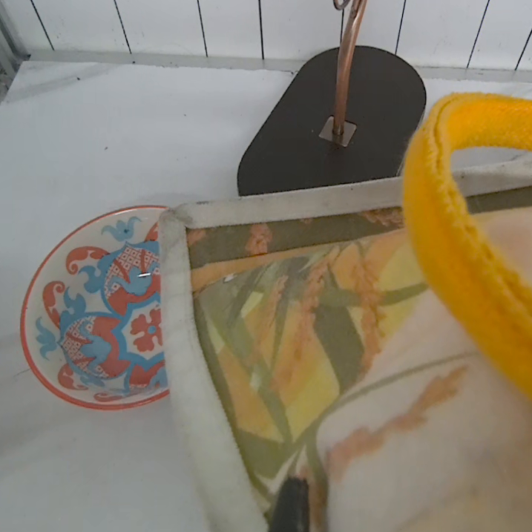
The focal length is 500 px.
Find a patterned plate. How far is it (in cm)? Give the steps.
Location: (91, 317)
Opposite edges: (91, 220), (95, 408)
Size in pixels = sqrt((95 - 91)^2 + (408 - 220)^2) = 188 px
True size ≈ 10.7 cm
Depth = focal length * true size / size in pixels = 500 * 10.7 / 188 = 28.5 cm
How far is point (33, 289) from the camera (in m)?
0.283
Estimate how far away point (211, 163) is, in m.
0.411
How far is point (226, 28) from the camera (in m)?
0.470
